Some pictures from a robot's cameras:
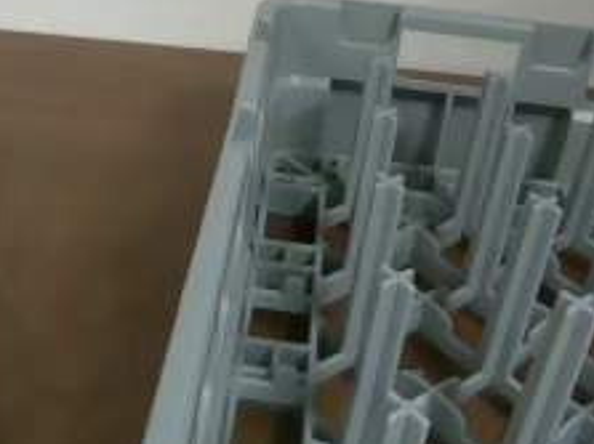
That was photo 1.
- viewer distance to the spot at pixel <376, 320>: 266 millimetres
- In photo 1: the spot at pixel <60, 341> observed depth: 356 millimetres
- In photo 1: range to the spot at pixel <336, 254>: 405 millimetres
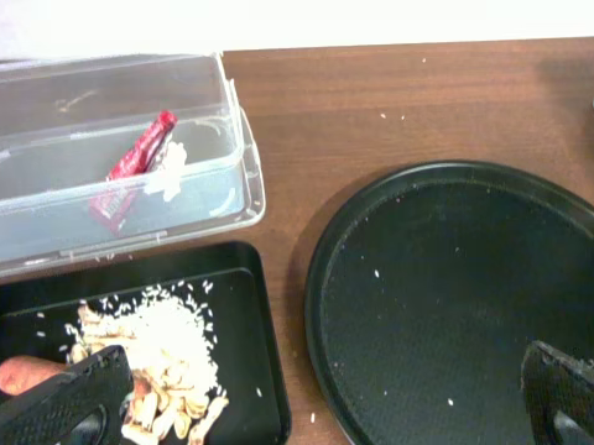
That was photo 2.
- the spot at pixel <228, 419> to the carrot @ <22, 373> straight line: 168 millimetres
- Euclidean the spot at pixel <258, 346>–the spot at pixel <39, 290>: 208 millimetres
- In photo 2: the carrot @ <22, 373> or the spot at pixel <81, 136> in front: The carrot @ <22, 373>
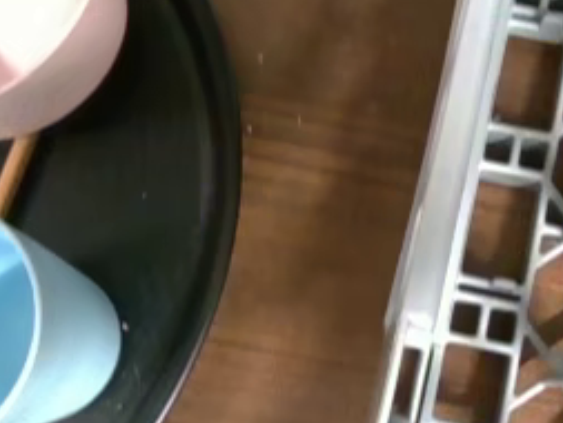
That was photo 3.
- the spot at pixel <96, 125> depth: 320 millimetres
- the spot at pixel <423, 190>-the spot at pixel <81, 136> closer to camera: The spot at pixel <423, 190>
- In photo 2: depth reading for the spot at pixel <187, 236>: 434 millimetres
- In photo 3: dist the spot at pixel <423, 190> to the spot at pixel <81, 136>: 177 millimetres
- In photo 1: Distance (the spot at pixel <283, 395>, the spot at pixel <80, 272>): 122 millimetres
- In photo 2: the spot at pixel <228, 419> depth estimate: 336 millimetres
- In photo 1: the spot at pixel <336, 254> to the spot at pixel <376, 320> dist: 140 millimetres
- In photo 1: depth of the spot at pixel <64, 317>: 369 millimetres
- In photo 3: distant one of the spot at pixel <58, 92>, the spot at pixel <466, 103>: The spot at pixel <58, 92>
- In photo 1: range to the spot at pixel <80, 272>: 395 millimetres
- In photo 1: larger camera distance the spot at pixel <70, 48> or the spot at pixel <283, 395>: The spot at pixel <70, 48>
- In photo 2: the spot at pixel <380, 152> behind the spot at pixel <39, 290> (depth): 117 millimetres
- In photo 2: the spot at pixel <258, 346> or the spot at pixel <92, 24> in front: The spot at pixel <258, 346>
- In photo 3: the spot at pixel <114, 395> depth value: 289 millimetres
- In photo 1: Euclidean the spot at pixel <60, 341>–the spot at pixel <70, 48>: 303 millimetres
